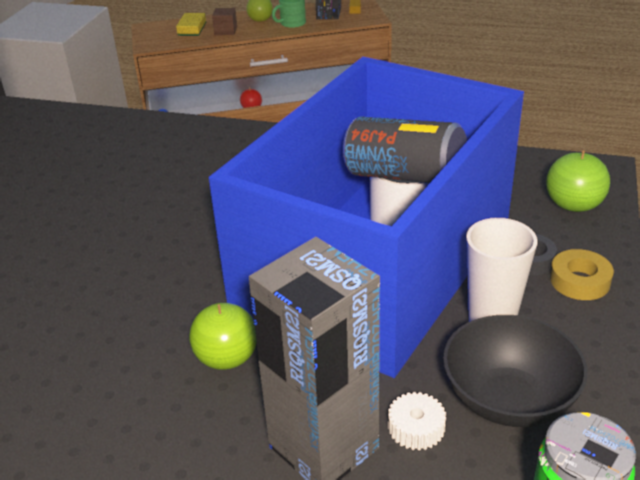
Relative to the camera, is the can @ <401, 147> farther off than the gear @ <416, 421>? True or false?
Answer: True.
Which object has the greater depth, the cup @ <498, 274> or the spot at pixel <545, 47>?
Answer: spot at pixel <545, 47>
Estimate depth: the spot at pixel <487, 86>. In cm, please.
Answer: 89.0
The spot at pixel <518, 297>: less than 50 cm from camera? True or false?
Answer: False.
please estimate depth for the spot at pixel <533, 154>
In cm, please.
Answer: 109.4
